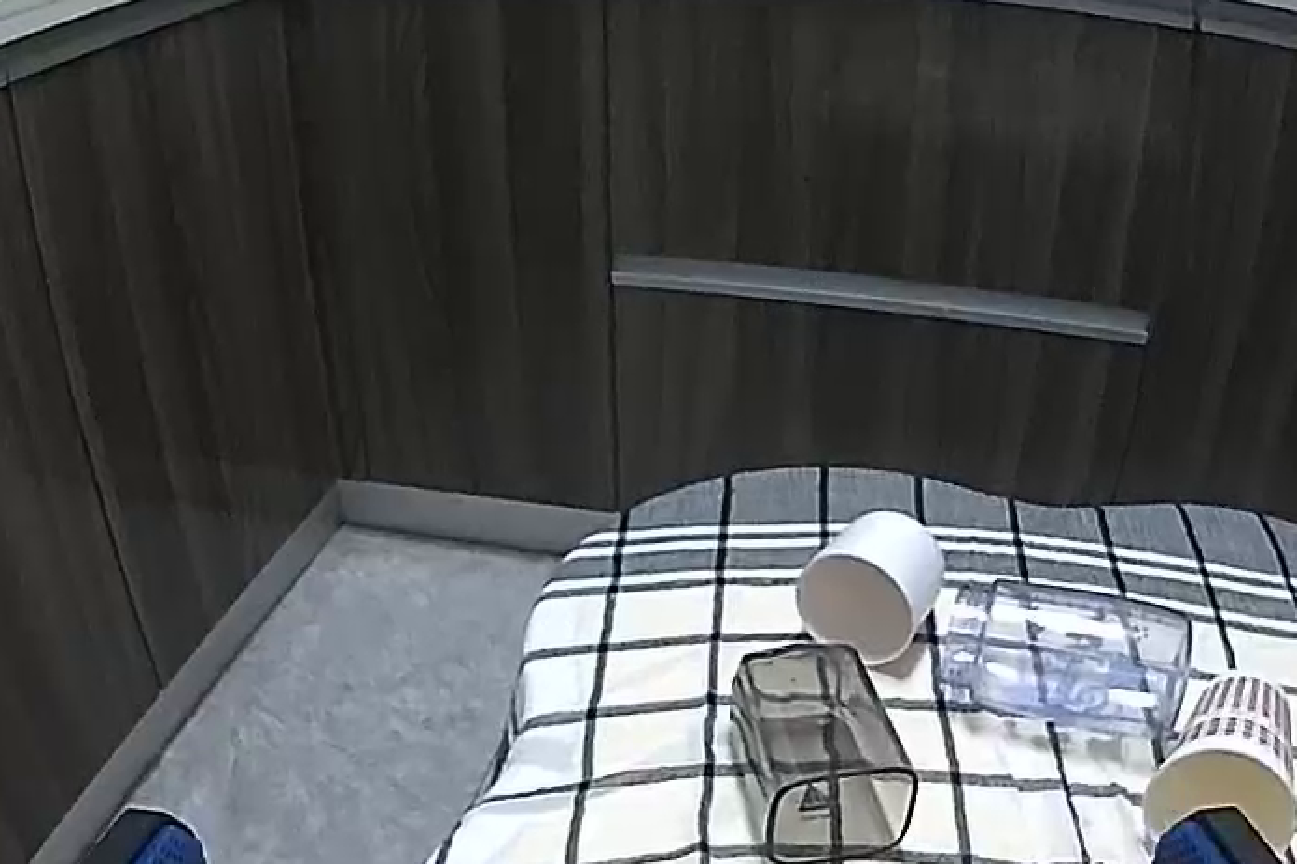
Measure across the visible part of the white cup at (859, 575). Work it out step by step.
Real span ~ 6.5 cm
Edges: (818, 556), (930, 610)
Apparent span = sqrt((930 - 818)**2 + (610 - 556)**2) = 124 px
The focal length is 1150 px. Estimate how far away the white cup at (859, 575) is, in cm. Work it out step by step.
Depth = focal length * real span / apparent span = 1150 * 6.5 / 124 = 60.3 cm
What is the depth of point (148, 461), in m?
1.079
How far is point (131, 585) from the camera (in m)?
1.074
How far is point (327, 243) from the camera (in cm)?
132.0
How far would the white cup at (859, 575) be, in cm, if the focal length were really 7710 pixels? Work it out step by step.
Depth = focal length * real span / apparent span = 7710 * 6.5 / 124 = 404.2 cm
